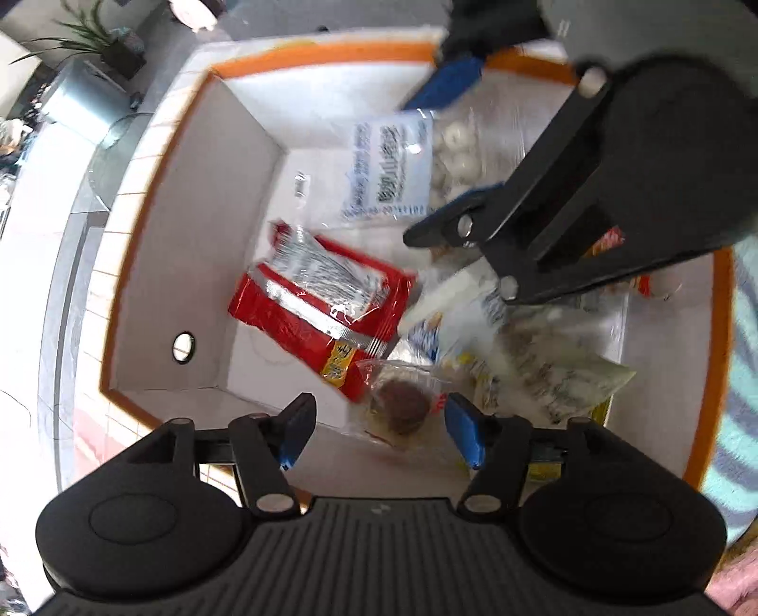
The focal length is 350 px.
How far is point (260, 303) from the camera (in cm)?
22.7
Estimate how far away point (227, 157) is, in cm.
21.3
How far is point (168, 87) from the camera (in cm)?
96.0
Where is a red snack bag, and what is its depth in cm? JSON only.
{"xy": [332, 304], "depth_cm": 21.3}
